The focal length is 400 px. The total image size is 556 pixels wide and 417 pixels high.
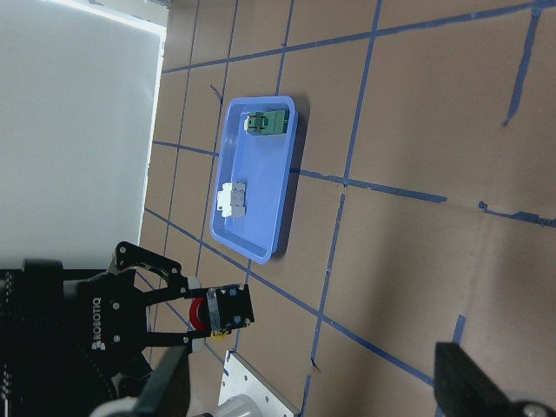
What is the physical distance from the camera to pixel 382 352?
0.598 meters

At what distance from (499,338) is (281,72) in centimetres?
61.7

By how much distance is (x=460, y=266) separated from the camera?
51.1 centimetres

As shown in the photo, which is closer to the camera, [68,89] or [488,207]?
[488,207]

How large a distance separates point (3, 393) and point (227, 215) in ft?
2.172

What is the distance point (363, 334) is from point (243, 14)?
0.776m

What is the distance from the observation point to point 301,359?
0.739 metres

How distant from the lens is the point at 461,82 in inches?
20.55

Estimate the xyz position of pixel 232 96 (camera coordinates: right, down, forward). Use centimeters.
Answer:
(-11.6, -27.4, 98.9)

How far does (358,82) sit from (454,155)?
220 mm

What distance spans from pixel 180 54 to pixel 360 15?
0.759 meters

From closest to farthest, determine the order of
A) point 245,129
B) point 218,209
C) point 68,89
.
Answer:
point 245,129 → point 218,209 → point 68,89

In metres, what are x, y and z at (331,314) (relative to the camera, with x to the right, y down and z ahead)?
(0.087, 0.180, 0.685)

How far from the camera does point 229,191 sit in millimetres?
902

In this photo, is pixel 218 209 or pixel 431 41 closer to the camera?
pixel 431 41

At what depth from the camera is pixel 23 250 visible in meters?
2.151

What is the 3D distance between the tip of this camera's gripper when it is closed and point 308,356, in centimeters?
60.3

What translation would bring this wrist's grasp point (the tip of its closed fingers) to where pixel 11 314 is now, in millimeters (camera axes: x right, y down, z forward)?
(-182, 10, 95)

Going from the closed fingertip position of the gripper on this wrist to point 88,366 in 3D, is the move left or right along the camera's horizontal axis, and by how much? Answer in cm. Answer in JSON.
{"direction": "left", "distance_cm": 15.2}

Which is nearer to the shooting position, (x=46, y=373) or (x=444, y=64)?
(x=46, y=373)

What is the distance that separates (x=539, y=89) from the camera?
1.470 ft

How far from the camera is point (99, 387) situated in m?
0.296

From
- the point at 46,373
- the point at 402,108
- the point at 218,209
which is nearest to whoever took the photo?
the point at 46,373

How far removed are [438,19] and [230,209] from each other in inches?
21.33

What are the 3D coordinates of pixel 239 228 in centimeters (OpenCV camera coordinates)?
(-9.3, 4.7, 93.0)

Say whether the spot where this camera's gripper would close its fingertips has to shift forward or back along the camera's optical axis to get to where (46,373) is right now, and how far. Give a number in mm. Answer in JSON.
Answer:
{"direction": "forward", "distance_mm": 114}

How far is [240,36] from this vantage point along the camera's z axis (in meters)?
0.976
